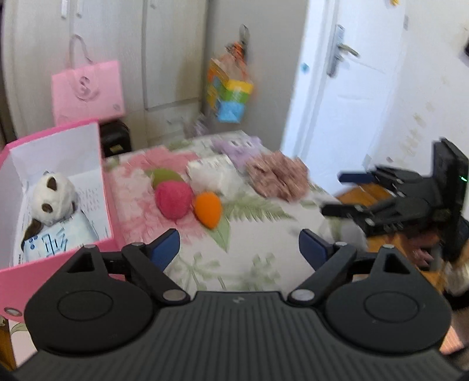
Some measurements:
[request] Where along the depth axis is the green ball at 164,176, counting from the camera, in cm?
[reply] approximately 33 centimetres
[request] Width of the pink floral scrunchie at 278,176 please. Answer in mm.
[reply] approximately 110 millimetres
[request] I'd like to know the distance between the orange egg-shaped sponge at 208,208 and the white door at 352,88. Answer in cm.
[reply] approximately 94 centimetres
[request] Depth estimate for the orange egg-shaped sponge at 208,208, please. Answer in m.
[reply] approximately 0.30 metres
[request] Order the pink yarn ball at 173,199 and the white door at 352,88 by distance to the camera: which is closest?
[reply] the pink yarn ball
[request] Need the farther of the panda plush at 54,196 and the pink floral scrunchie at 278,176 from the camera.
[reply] the pink floral scrunchie
